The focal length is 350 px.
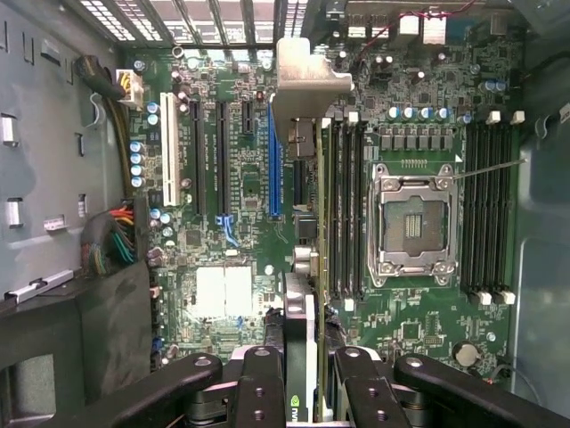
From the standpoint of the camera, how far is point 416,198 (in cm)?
29.0

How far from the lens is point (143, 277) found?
256 millimetres

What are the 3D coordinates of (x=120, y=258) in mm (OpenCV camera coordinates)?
(-117, 29, 250)

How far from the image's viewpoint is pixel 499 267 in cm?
29.6

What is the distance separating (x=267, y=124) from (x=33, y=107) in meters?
0.156

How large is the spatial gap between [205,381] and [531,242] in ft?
0.969

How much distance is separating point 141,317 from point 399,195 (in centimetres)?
21.9

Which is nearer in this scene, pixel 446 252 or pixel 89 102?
pixel 89 102

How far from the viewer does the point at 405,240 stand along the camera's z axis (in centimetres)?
29.3

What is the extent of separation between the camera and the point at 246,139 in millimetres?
282

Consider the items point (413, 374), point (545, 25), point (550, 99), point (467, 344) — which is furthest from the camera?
point (467, 344)

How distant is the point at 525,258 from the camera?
0.953ft

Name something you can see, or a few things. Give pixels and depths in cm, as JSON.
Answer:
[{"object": "motherboard", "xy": [240, 177], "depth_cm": 28.5}]

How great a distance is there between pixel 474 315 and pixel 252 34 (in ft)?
0.965

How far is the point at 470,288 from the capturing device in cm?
29.2

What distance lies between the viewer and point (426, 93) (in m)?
0.284

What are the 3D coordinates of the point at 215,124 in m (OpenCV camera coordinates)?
(-0.054, -0.075, 0.279)

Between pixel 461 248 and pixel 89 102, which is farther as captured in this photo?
pixel 461 248
